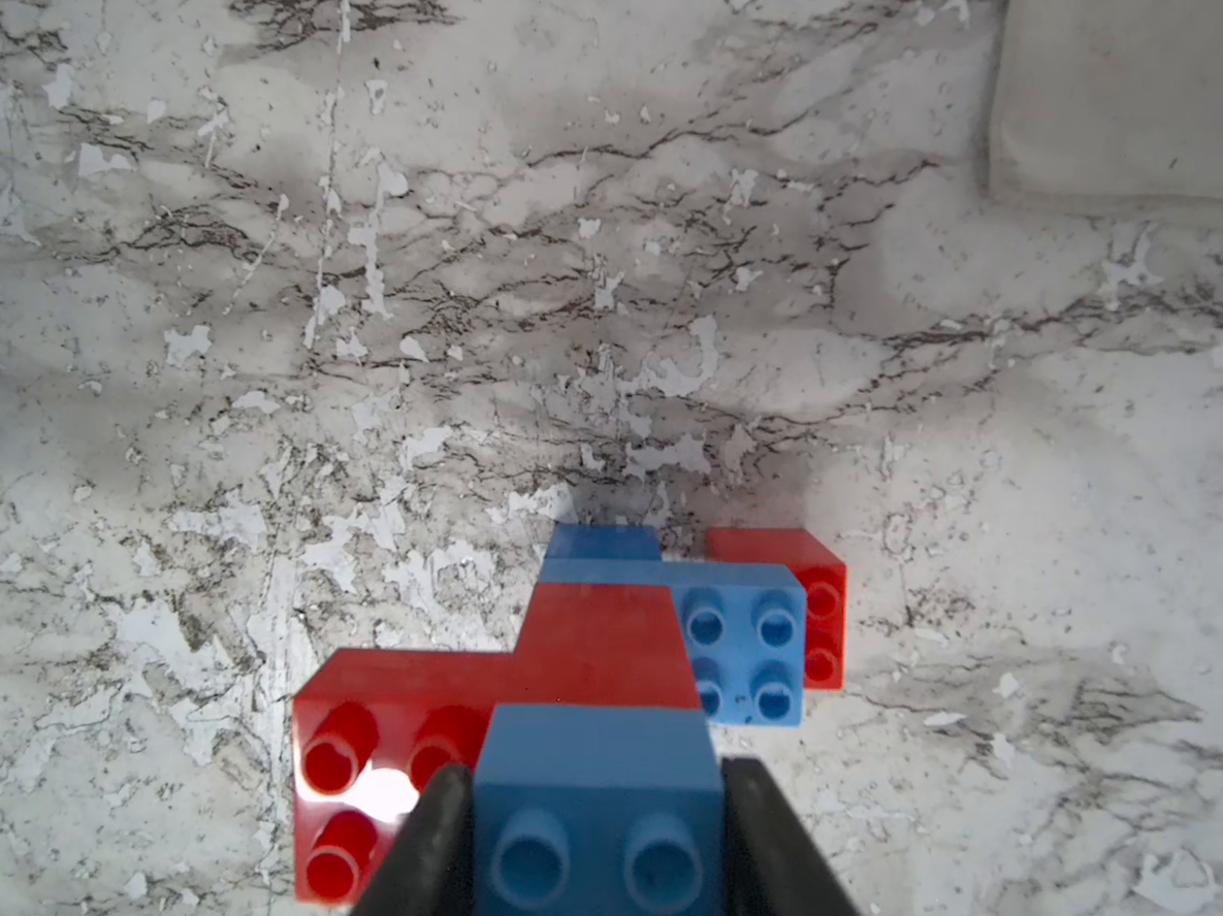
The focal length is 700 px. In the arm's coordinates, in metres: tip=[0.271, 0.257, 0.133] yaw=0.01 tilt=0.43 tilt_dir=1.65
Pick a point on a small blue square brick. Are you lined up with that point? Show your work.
Small blue square brick: at (599, 797)
Spot straight below the gripper: (584, 810)
Offset right in the picture ≈ 0.002 m
Offset up in the picture ≈ 0.009 m
Picture right, in the arm's axes = (cos(yaw), sin(yaw)) = (cos(0.01), sin(0.01)) = (1.000, 0.010)
Picture up, in the arm's axes = (-sin(yaw), cos(yaw)) = (-0.010, 1.000)
Move = offset right × picture right + offset up × picture up = 0.002 × (1.000, 0.010) + 0.009 × (-0.010, 1.000) = (0.002, 0.009) m
Goal = tip + move = (0.271, 0.257) + (0.002, 0.009) = (0.273, 0.266) m
Distance to move = √(0.002² + 0.009²) = 0.009 m
Lined up (within 0.02 m)? 0.009 < 0.02, so yes
